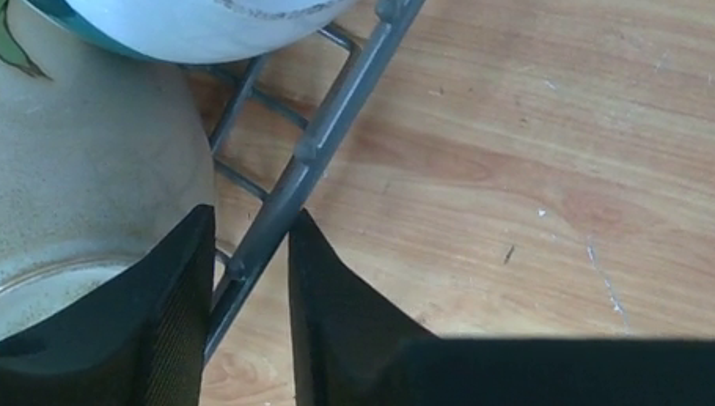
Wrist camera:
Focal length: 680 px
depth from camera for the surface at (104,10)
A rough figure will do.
4 inches.
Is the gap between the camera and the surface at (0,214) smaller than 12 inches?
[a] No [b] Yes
b
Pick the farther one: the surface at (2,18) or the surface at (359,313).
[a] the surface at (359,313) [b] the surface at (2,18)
b
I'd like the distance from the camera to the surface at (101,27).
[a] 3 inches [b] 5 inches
b
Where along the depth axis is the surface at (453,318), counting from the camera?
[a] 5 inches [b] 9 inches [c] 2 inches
b
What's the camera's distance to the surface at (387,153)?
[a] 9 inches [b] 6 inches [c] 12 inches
a
